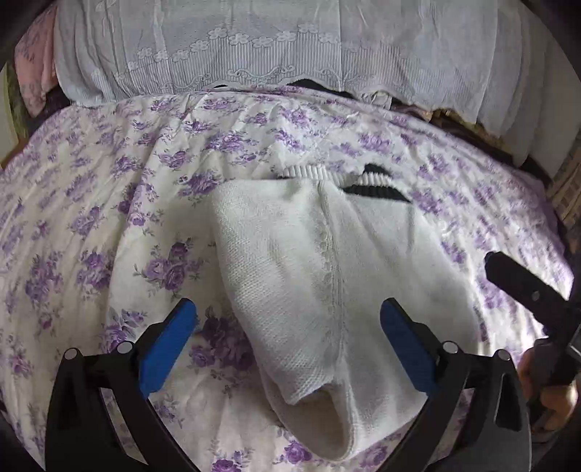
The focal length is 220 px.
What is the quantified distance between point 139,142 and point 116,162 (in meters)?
0.068

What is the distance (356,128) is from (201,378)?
0.453 metres

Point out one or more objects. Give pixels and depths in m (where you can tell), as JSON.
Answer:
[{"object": "white lace-covered bolster", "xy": [291, 47]}, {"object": "purple-flowered bedspread", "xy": [109, 203], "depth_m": 0.191}]

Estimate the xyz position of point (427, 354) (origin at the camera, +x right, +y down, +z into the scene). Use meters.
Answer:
(0.051, 0.042, 0.062)

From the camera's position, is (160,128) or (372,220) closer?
(372,220)

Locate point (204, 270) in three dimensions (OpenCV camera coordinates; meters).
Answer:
(-0.062, 0.024, 0.157)

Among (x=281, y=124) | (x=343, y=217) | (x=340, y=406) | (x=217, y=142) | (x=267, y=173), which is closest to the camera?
(x=340, y=406)

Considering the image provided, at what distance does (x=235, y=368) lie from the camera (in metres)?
0.117

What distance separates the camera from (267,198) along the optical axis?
16.1 centimetres

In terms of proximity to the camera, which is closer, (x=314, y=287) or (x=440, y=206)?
(x=314, y=287)

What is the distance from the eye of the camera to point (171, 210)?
0.643 feet

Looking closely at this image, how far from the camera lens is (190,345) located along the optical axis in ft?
0.392

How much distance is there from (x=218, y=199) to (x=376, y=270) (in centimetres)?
11.9

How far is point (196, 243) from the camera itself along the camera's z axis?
17.3cm

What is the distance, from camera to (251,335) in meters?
0.107

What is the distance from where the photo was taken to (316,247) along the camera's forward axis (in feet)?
0.488

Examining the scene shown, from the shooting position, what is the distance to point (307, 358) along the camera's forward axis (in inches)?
3.82

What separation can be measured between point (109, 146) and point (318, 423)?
0.471 metres
